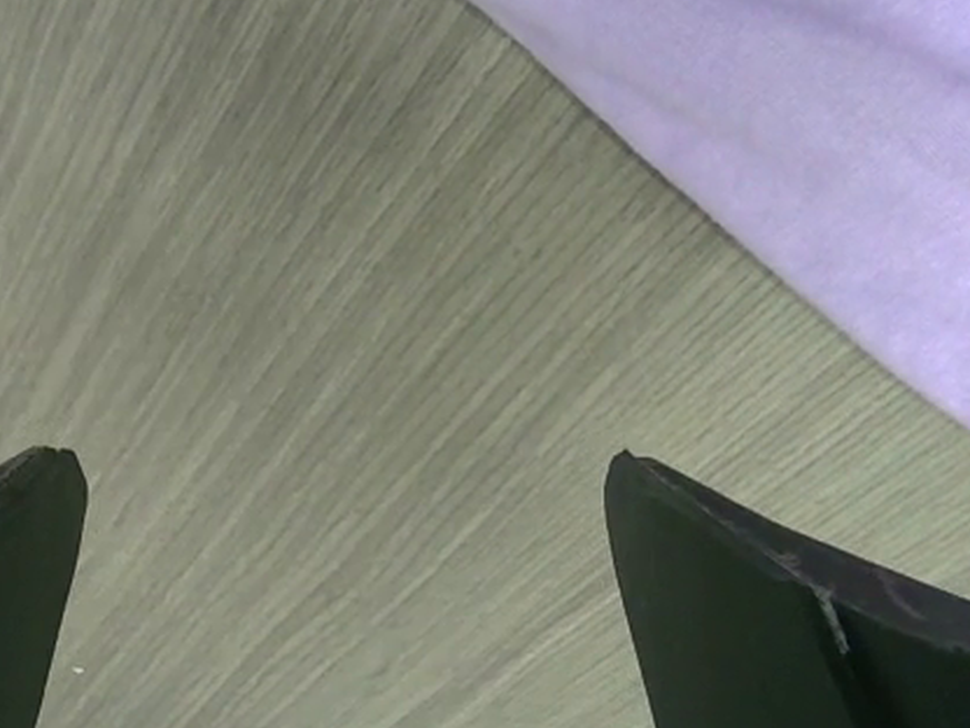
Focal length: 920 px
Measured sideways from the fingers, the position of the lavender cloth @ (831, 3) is 9 cm right.
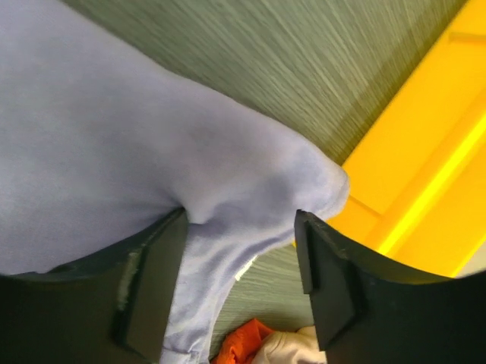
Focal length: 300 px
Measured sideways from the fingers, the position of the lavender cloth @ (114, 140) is 5 cm left.
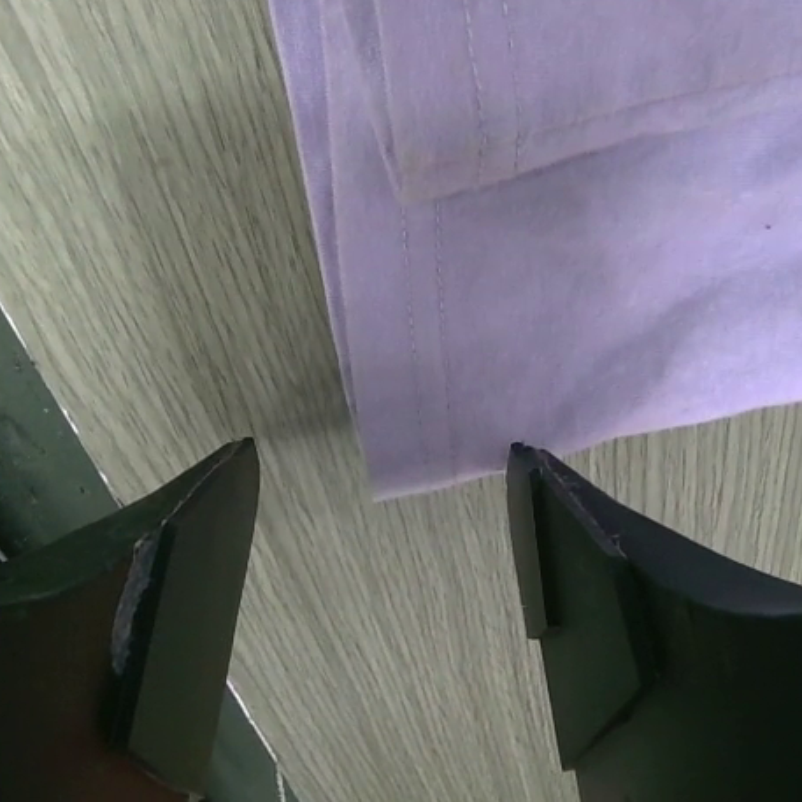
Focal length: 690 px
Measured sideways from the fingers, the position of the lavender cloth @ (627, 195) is 5 cm right.
